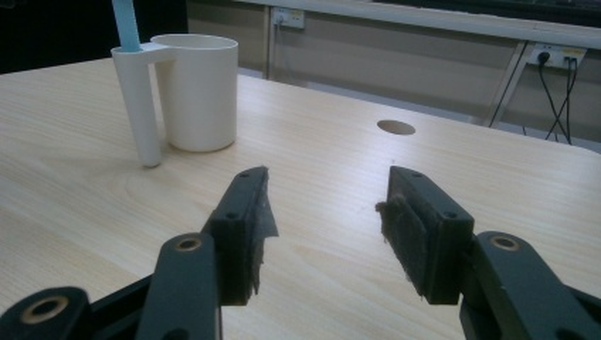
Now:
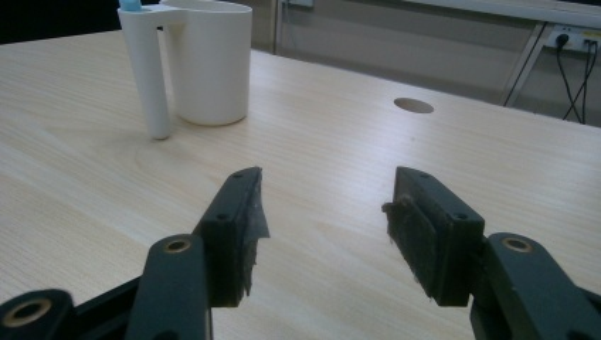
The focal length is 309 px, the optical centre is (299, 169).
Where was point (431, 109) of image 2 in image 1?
[413, 131]
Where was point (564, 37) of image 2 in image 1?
[545, 55]
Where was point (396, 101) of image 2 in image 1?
[379, 123]
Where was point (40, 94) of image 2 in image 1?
[35, 123]
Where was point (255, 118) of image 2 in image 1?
[243, 143]
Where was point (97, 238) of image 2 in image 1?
[86, 267]
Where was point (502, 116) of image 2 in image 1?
[481, 136]
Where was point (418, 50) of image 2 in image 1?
[407, 68]
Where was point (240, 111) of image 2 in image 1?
[228, 137]
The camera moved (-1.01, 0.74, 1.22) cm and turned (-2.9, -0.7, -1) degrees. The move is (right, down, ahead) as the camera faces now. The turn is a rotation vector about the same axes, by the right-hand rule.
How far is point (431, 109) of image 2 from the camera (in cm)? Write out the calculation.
Match in image 1: (413, 131)
Lens distortion: small
With the camera's turn undone = (413, 131) rotated by (2.9, 0.7, 1) degrees = (419, 117)
Shift in x = 419 - 431 = -12 px
Pixels from centre = 419 - 299 = 120 px
Depth = (focal length * move right - pixels from centre * move ahead) / shift = (309 * (-1.01) - 120 * 1.22) / (-12) = (-312.09 - 146.4) / (-12) = -458.49 / (-12) = 38.2 cm
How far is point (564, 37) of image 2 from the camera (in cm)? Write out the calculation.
Match in image 1: (545, 55)
Lens distortion: small
With the camera's turn undone = (545, 55) rotated by (2.9, 0.7, 1) degrees = (558, 40)
Shift in x = 558 - 564 = -6 px, too small to triangulate
Estimated depth ~ 120.9 cm
